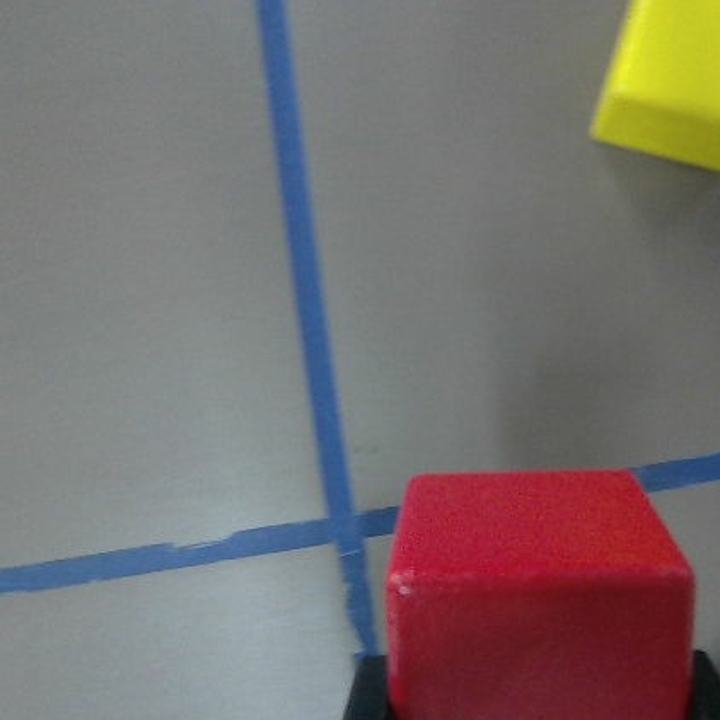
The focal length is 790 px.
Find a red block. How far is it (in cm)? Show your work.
Location: (541, 584)
Edge pixels: (389, 644), (690, 644)
Apparent size = 690 − 389 = 301 px
True size ≈ 4.9 cm
Distance from the camera = focal length × true size ÷ apparent size = 790 × 4.9 ÷ 301 = 12.9 cm
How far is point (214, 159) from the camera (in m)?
0.267
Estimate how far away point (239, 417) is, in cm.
27.4
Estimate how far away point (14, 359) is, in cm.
27.0
